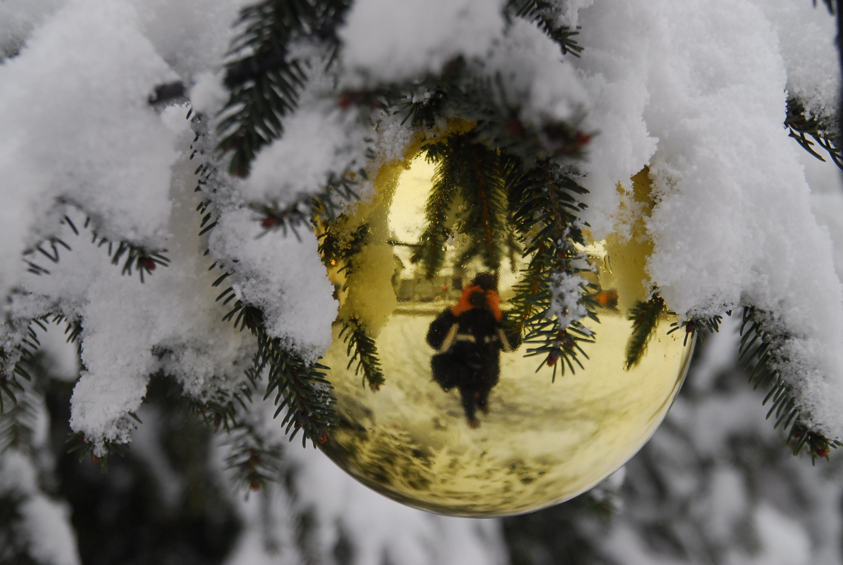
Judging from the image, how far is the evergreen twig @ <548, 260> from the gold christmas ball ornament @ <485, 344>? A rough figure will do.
36 millimeters

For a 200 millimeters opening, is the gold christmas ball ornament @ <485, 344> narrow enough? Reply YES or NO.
YES

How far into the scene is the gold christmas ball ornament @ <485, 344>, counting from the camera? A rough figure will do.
204 millimeters

